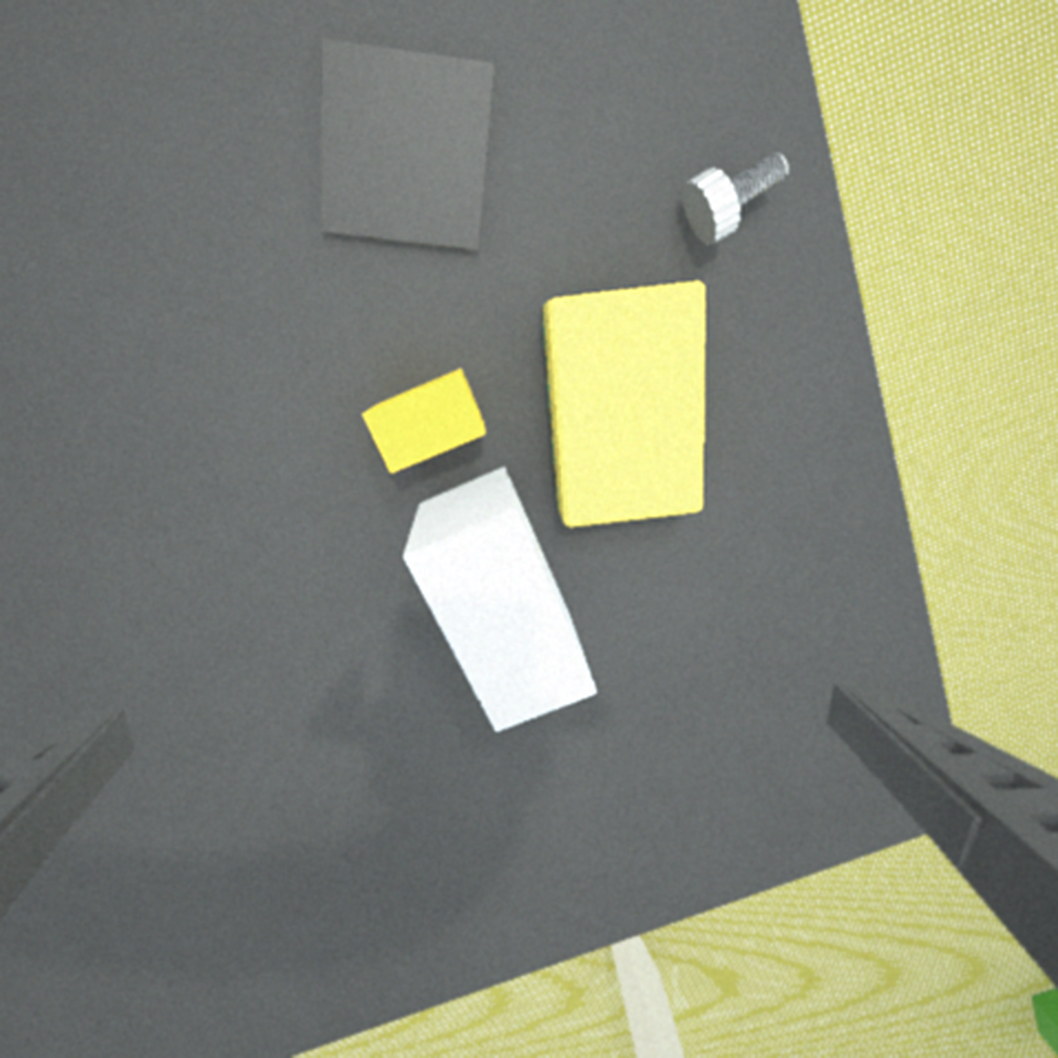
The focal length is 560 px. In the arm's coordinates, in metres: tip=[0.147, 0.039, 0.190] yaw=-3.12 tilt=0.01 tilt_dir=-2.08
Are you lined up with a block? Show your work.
Block: at (425, 420)
Where the gripper would land: (474, 446)
Offset right in the picture ~ -0.023 m
Offset up in the picture ~ 0.019 m
Picture right, in the arm's axes = (cos(yaw), sin(yaw)) = (cos(-3.12), sin(-3.12)) = (-1.000, -0.022)
Picture up, in the arm's axes = (-sin(yaw), cos(yaw)) = (0.022, -1.000)
Move = offset right * picture right + offset up * picture up = -0.023 * (-1.000, -0.022) + 0.019 * (0.022, -1.000) = (0.023, -0.018) m
Target = tip + move = (0.147, 0.039) + (0.023, -0.018) = (0.170, 0.021) m
Distance to move = sqrt(0.023**2 + (-0.018)**2) = 0.029 m
Lined up (within 0.02 m)? 0.029 >= 0.02, so no
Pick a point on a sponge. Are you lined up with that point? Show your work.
Sponge: at (626, 403)
Where the gripper would land: (474, 446)
Offset right in the picture ~ 0.073 m
Offset up in the picture ~ 0.023 m
Picture right, in the arm's axes = (cos(yaw), sin(yaw)) = (cos(-3.12), sin(-3.12)) = (-1.000, -0.022)
Picture up, in the arm's axes = (-sin(yaw), cos(yaw)) = (0.022, -1.000)
Move = offset right * picture right + offset up * picture up = 0.073 * (-1.000, -0.022) + 0.023 * (0.022, -1.000) = (-0.072, -0.025) m
Target = tip + move = (0.147, 0.039) + (-0.072, -0.025) = (0.075, 0.014) m
Distance to move = sqrt((-0.072)**2 + (-0.025)**2) = 0.076 m
Lined up (within 0.02 m)? 0.076 >= 0.02, so no
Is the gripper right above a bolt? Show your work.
Bolt: at (721, 197)
Where the gripper would land: (474, 446)
Offset right in the picture ~ 0.109 m
Offset up in the picture ~ 0.109 m
Picture right, in the arm's axes = (cos(yaw), sin(yaw)) = (cos(-3.12), sin(-3.12)) = (-1.000, -0.022)
Picture up, in the arm's axes = (-sin(yaw), cos(yaw)) = (0.022, -1.000)
Move = offset right * picture right + offset up * picture up = 0.109 * (-1.000, -0.022) + 0.109 * (0.022, -1.000) = (-0.107, -0.111) m
Target = tip + move = (0.147, 0.039) + (-0.107, -0.111) = (0.040, -0.072) m
Distance to move = sqrt((-0.107)**2 + (-0.111)**2) = 0.154 m
Lined up (within 0.02 m)? 0.154 >= 0.02, so no
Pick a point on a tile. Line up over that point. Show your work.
Tile: at (403, 144)
Where the gripper would land: (474, 446)
Offset right in the picture ~ -0.027 m
Offset up in the picture ~ 0.137 m
Picture right, in the arm's axes = (cos(yaw), sin(yaw)) = (cos(-3.12), sin(-3.12)) = (-1.000, -0.022)
Picture up, in the arm's axes = (-sin(yaw), cos(yaw)) = (0.022, -1.000)
Move = offset right * picture right + offset up * picture up = -0.027 * (-1.000, -0.022) + 0.137 * (0.022, -1.000) = (0.030, -0.136) m
Target = tip + move = (0.147, 0.039) + (0.030, -0.136) = (0.177, -0.097) m
Distance to move = sqrt(0.030**2 + (-0.136)**2) = 0.139 m
Lined up to begin with (within 0.02 m)? 0.139 >= 0.02, so no
